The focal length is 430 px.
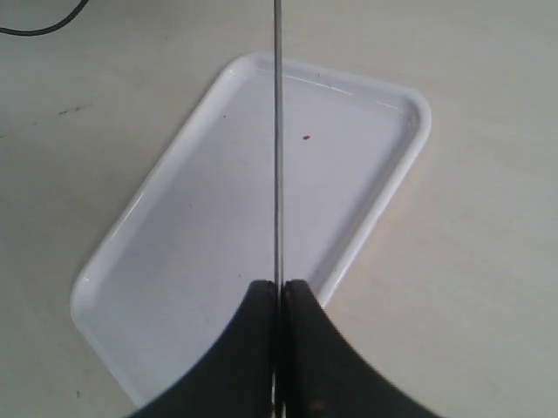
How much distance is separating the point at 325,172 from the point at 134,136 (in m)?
0.213

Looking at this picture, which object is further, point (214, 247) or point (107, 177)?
point (107, 177)

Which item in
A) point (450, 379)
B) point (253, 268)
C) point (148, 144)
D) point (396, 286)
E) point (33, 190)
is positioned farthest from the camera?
point (33, 190)

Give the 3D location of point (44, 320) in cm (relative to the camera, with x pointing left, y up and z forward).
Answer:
(19.9, -11.0, 37.1)

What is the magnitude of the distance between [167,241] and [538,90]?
27.1 centimetres

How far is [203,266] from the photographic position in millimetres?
312

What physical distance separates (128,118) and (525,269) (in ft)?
1.195

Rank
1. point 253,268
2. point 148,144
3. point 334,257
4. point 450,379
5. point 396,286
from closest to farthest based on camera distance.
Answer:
point 450,379 < point 396,286 < point 334,257 < point 253,268 < point 148,144

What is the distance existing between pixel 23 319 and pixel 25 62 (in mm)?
384

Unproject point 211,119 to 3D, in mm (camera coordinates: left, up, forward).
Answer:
(57, 63, 371)

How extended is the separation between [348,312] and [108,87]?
366 mm

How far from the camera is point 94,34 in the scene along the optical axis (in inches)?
21.12

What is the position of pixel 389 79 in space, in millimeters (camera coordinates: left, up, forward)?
(-78, 79, 301)

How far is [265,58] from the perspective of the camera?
0.366 metres

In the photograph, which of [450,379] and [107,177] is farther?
[107,177]

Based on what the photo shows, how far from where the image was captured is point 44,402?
333mm

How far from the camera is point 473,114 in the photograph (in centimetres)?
26.2

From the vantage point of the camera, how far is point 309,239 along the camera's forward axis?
27.9 centimetres

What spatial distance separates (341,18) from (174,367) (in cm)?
29.0

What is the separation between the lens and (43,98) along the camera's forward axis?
20.97 inches

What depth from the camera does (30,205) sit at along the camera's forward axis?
1.481ft

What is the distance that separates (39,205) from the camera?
0.445 meters

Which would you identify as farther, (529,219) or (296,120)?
(296,120)
